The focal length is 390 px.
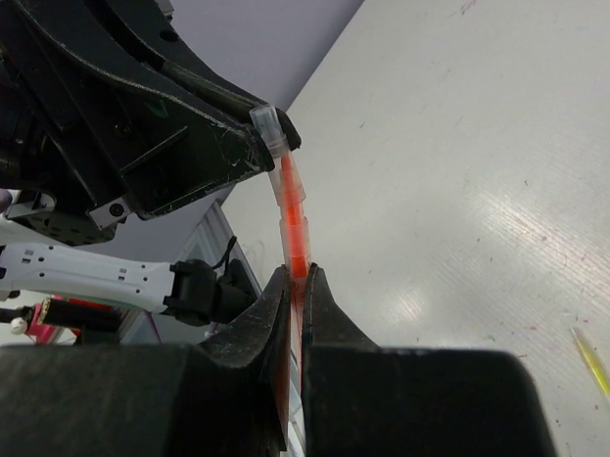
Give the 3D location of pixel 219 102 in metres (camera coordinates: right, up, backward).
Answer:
(-0.030, 0.045, -0.137)

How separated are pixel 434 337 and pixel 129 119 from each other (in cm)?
36.2

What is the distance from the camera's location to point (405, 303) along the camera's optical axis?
0.446 meters

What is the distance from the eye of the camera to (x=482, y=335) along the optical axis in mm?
375

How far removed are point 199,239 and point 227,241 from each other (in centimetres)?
11.6

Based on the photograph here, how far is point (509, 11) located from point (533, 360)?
1.388ft

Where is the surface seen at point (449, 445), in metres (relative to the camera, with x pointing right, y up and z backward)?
(0.011, -0.016, -0.029)

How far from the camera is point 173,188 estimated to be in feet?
0.570

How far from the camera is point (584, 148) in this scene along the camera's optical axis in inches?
14.31

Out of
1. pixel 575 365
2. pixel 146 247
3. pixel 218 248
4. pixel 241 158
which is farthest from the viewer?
pixel 146 247

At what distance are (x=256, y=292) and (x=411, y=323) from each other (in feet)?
0.967

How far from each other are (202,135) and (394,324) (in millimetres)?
372

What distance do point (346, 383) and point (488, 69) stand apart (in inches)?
21.13

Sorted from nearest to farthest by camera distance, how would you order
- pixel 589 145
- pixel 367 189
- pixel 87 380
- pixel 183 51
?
pixel 87 380 → pixel 183 51 → pixel 589 145 → pixel 367 189

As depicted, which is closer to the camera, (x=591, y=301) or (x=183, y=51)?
(x=183, y=51)

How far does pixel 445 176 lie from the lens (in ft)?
1.525

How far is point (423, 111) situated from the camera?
1.721 ft

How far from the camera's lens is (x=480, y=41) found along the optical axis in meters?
0.494

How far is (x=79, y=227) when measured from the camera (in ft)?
0.930

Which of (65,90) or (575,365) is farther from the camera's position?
(575,365)

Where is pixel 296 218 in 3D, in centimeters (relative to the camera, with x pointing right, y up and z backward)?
(-0.3, 0.3, -13.3)

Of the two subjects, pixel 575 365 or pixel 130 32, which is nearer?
pixel 130 32

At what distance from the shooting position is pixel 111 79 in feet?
0.464
